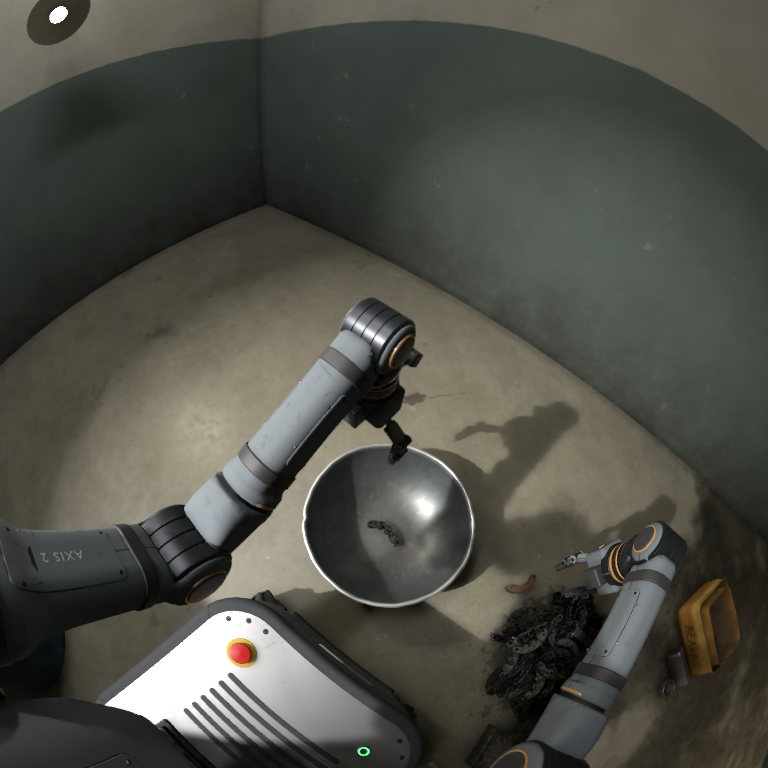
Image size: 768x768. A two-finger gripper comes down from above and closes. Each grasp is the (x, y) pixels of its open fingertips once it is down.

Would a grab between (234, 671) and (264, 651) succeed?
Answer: No

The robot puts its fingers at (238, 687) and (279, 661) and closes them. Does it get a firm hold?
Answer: No

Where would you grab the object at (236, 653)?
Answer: [[231, 636], [250, 670]]

